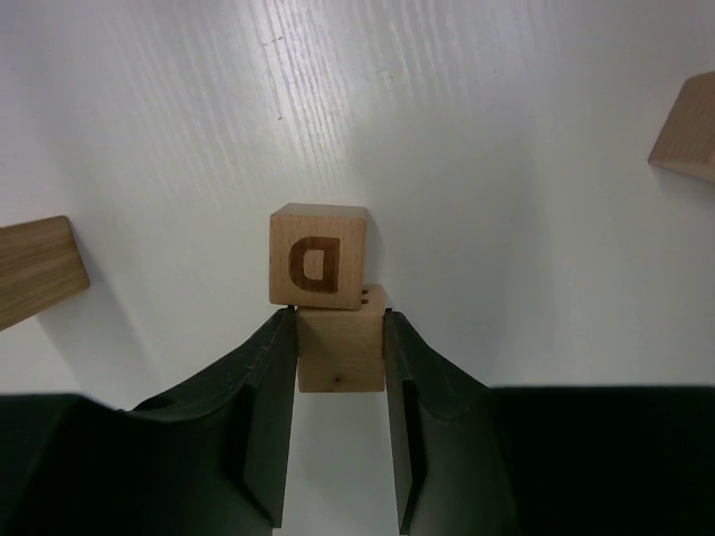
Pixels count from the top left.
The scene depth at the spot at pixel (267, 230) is 16 centimetres.
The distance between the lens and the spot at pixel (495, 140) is 15 centimetres.
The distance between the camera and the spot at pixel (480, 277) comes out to 17 centimetres.
